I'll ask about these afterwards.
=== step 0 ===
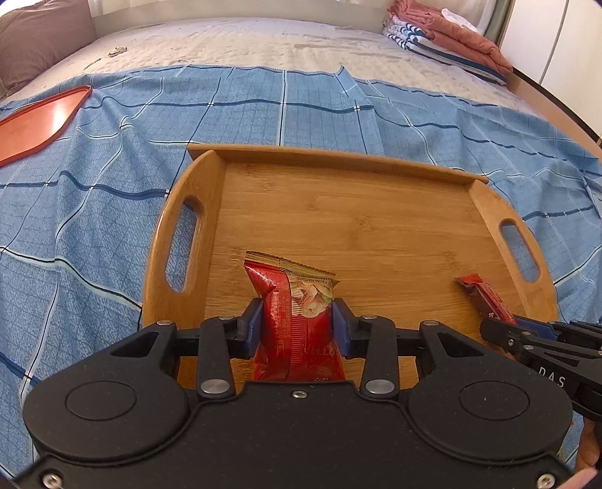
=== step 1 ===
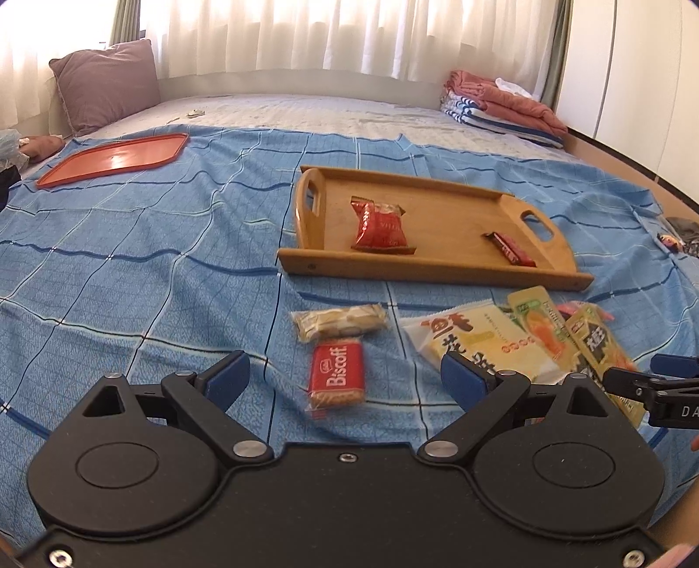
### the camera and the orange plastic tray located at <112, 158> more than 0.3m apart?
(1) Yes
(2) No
1

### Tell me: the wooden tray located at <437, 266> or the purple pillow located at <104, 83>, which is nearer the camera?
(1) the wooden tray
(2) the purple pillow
1

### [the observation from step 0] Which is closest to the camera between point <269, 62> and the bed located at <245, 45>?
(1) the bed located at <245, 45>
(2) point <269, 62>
2

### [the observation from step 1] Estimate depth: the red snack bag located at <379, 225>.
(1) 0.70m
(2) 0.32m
2

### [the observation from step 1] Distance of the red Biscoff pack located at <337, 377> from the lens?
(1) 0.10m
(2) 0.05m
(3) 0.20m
3

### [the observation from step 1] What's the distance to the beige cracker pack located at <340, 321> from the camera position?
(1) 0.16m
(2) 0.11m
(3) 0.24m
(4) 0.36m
3

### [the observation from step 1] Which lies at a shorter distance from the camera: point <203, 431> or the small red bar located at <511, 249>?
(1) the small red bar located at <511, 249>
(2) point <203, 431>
2

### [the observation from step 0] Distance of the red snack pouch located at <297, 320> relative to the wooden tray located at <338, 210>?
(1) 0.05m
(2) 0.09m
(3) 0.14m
3

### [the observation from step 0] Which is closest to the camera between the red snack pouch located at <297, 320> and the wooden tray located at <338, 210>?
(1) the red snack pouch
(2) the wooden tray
1

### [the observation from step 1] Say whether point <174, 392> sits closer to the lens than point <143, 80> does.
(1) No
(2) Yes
2

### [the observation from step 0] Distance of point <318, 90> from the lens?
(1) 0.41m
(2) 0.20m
1

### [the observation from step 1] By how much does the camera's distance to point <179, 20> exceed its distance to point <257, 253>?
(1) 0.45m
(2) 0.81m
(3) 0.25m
2

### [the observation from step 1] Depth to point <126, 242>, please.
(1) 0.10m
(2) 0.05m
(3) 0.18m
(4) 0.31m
4

